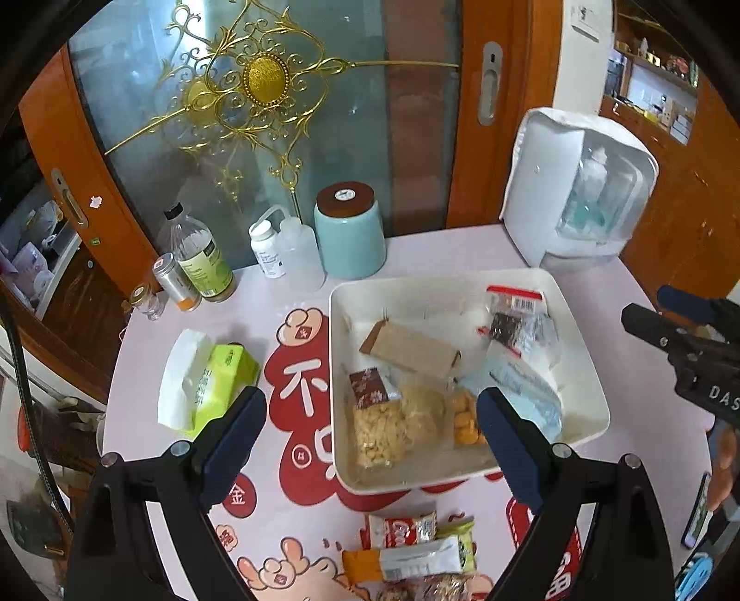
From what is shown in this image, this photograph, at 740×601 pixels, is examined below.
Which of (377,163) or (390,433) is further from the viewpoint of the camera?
(377,163)

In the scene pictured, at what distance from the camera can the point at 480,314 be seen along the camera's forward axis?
416mm

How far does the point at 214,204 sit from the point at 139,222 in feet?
0.526

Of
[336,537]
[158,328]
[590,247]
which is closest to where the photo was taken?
[336,537]

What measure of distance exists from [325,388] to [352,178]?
35.6 centimetres

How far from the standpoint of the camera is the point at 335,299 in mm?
358

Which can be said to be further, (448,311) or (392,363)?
(448,311)

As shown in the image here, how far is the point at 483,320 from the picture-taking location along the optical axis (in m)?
0.412

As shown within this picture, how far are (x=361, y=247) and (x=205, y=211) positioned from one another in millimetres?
308

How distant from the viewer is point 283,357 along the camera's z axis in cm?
40.1

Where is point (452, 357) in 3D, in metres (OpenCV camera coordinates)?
(0.114, 0.060, 0.371)

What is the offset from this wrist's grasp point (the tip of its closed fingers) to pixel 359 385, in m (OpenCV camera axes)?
(-0.011, 0.054, 0.212)

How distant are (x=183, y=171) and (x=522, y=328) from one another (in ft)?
1.918

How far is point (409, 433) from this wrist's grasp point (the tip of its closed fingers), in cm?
19.2

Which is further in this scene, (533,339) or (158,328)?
(158,328)

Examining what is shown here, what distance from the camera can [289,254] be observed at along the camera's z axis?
1.319ft

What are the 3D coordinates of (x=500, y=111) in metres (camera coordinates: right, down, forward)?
(0.231, -0.353, 0.363)

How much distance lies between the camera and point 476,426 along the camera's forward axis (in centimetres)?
28.3

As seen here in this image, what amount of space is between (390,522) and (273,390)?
0.761ft

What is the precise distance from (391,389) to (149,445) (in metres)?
0.394

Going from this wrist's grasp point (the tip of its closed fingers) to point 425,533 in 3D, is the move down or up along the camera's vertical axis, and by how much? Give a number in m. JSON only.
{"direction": "down", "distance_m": 0.201}

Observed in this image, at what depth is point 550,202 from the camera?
0.345 m

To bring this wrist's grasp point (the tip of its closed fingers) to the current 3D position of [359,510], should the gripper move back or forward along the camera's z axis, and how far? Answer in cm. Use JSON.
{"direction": "forward", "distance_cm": 14.5}

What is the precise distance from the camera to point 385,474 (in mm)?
280

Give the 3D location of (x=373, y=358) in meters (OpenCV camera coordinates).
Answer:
(0.008, 0.062, 0.390)

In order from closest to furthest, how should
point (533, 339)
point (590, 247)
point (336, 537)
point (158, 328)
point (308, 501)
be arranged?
point (336, 537), point (308, 501), point (533, 339), point (590, 247), point (158, 328)

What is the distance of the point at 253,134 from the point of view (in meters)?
0.351
